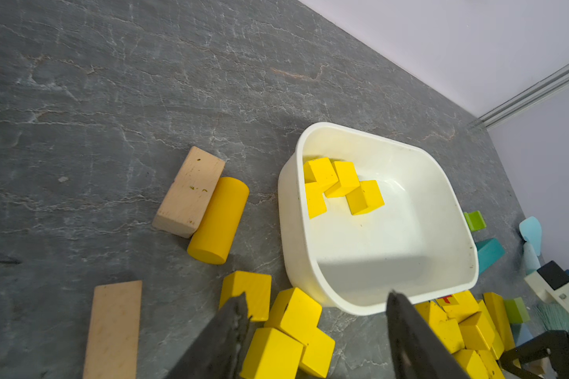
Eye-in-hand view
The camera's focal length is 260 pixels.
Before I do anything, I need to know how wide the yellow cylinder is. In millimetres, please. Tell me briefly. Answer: Somewhere near 27 millimetres.
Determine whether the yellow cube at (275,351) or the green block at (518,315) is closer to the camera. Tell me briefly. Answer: Should be the yellow cube.
